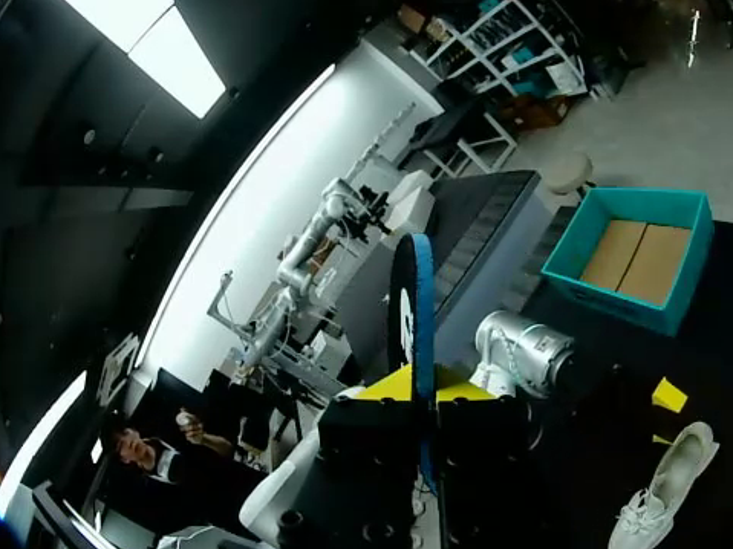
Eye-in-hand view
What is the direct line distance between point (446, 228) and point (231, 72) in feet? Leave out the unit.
12

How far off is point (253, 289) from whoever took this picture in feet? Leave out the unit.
16

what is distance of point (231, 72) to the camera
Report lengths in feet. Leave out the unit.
11

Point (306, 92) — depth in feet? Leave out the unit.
13

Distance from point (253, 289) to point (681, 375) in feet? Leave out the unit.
16

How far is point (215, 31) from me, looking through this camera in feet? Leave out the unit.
8

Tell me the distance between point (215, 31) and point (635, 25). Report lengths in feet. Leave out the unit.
18

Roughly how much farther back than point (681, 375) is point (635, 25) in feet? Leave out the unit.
6

